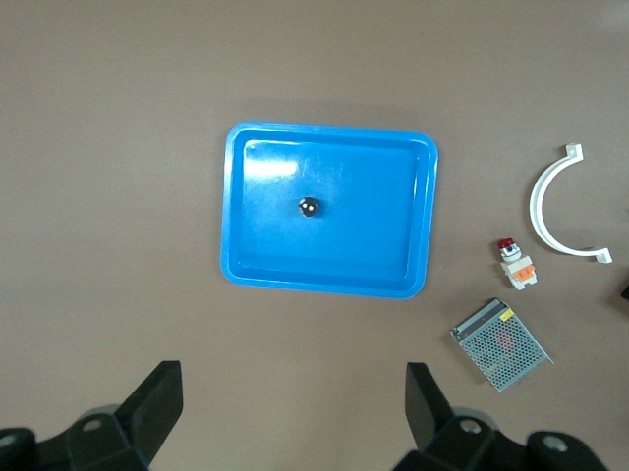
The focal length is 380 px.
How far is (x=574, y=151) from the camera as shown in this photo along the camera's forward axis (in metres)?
0.588

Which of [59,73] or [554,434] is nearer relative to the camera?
[554,434]

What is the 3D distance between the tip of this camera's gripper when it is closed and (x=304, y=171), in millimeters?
498

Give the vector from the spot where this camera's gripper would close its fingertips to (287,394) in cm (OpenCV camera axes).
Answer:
(-4.4, 21.6, 51.5)

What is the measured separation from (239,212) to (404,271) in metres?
0.294

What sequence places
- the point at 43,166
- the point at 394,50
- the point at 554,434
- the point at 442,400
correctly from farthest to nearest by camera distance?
the point at 43,166, the point at 394,50, the point at 442,400, the point at 554,434

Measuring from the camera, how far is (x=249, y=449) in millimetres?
695

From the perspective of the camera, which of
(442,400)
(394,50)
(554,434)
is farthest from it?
(394,50)

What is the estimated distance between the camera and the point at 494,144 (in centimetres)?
61.3

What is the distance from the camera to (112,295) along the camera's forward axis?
2.205ft

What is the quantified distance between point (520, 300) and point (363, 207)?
31.0cm

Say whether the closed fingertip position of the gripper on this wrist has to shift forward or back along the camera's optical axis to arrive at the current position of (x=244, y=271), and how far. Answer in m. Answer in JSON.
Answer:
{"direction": "forward", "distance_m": 0.479}

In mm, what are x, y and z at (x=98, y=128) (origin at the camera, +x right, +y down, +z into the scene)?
(-370, -189, 638)

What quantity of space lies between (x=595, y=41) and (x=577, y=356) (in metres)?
0.513

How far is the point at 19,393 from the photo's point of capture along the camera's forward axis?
70.3 centimetres

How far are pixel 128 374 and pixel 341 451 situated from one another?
16.25 inches

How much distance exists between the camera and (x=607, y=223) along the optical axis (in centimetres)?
61.9

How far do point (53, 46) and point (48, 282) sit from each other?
401mm

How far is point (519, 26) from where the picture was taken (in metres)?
0.591

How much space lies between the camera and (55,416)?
0.705 metres

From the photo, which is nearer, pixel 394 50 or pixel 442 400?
pixel 442 400

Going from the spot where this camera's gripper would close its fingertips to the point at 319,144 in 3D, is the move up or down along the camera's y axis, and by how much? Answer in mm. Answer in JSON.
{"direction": "up", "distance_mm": 218}

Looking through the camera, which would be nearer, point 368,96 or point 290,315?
point 368,96

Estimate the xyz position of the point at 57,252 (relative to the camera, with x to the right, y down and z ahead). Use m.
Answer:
(-0.459, 0.023, 0.667)

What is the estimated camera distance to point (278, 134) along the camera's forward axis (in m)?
0.611

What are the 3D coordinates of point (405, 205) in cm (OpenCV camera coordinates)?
(14.5, -5.6, 62.9)

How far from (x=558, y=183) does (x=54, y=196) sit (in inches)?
33.47
